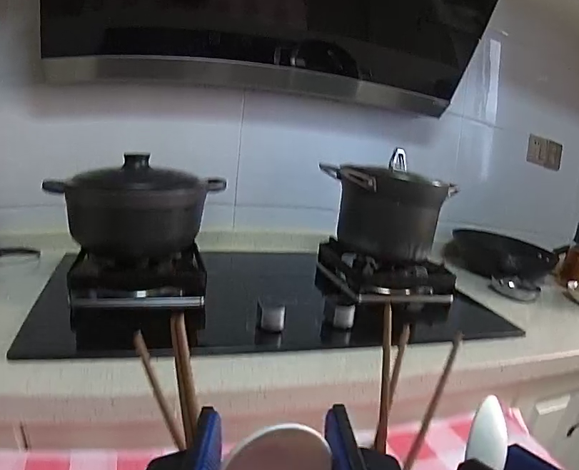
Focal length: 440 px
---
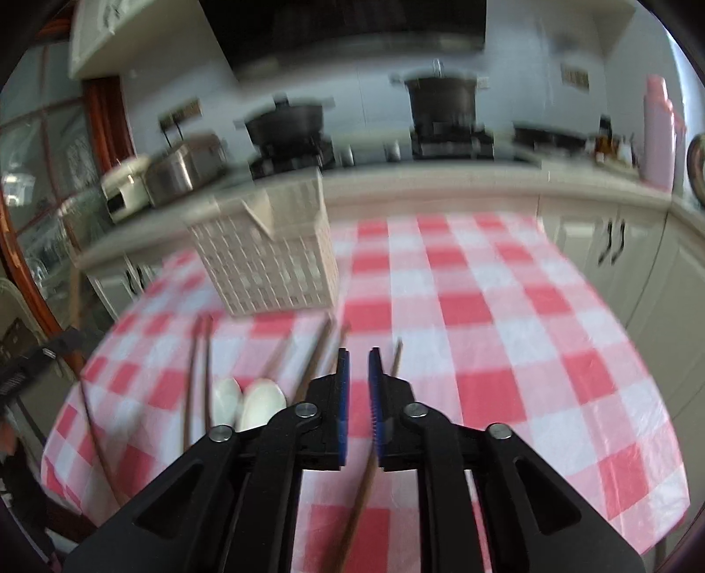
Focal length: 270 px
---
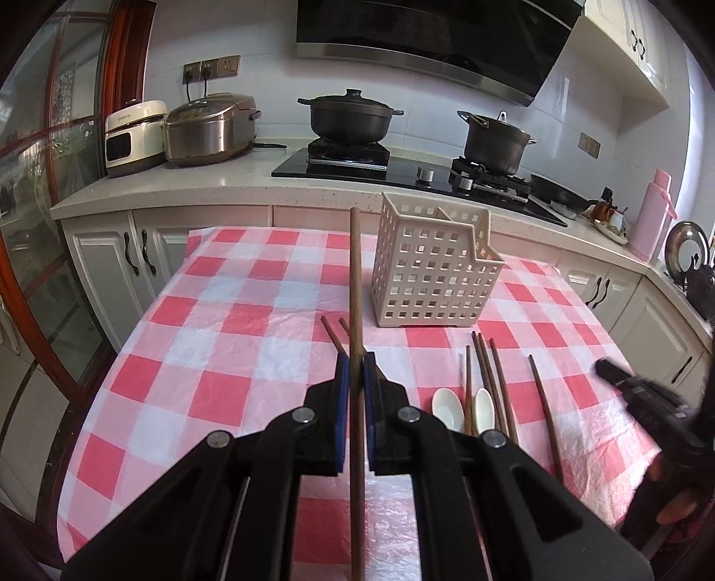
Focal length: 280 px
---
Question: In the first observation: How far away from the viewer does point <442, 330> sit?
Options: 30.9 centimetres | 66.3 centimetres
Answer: 66.3 centimetres

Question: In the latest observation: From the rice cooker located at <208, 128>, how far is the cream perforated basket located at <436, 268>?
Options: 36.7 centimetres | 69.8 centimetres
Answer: 69.8 centimetres

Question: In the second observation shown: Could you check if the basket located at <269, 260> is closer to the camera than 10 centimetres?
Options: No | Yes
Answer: No

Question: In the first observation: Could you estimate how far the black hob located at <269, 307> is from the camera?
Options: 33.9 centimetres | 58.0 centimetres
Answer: 58.0 centimetres

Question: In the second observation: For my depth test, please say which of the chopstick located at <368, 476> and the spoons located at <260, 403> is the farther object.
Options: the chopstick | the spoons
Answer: the spoons

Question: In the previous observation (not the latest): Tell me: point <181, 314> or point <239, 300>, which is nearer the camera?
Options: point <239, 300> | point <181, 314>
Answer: point <239, 300>

